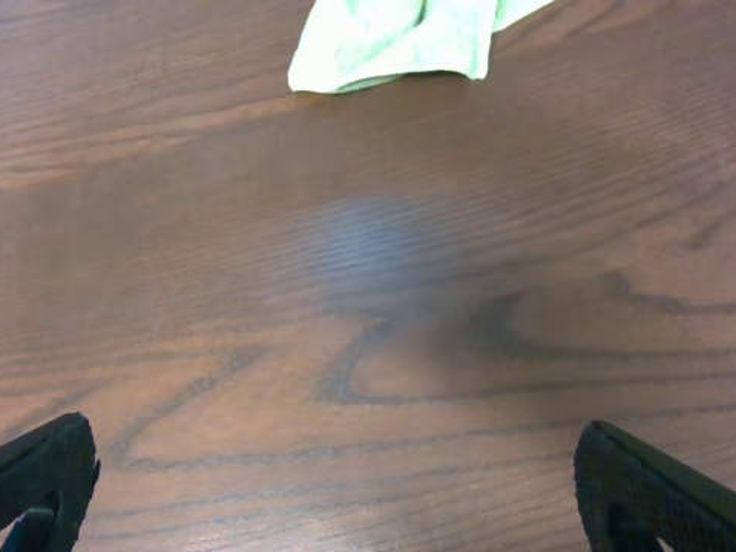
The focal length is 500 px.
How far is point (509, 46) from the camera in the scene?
0.372 m

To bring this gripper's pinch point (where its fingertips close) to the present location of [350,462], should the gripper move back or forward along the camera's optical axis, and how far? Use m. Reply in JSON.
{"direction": "forward", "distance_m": 0.176}

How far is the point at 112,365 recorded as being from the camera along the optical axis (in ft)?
1.010

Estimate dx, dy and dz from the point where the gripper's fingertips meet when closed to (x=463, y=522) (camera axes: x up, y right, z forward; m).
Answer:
(-0.089, 0.055, 0.159)

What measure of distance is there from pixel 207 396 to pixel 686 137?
33.8cm

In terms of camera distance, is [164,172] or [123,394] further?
[164,172]

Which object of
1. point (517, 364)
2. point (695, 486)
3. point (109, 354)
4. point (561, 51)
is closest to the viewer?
point (695, 486)

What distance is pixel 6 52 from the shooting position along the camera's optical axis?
0.445 meters

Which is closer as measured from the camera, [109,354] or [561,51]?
[109,354]

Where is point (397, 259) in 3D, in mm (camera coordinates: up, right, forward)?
(10, 18, 315)

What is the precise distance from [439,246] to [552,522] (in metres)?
0.161

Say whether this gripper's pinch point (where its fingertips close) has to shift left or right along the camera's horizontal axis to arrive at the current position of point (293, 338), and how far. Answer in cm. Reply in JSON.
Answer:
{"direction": "left", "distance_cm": 3.8}

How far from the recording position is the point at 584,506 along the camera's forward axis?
0.095 meters

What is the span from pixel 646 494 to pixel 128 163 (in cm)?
39.2

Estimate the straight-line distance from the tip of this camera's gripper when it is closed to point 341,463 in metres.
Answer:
0.189

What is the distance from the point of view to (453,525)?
0.253 m

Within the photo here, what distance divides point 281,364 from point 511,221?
0.547ft

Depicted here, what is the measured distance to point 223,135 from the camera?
0.371m

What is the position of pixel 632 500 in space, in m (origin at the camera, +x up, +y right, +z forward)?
(-0.035, 0.041, 0.081)

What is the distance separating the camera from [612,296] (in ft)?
0.956

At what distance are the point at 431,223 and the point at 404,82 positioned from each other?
121 millimetres

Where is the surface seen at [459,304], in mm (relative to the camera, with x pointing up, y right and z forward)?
(-17, 53, 299)

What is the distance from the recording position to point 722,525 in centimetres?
6.4

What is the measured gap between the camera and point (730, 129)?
12.77 inches

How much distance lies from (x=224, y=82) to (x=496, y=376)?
0.305 meters

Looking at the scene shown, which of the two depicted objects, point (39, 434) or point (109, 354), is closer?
point (39, 434)

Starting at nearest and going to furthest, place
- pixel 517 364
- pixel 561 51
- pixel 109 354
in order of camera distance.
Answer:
pixel 517 364 → pixel 109 354 → pixel 561 51
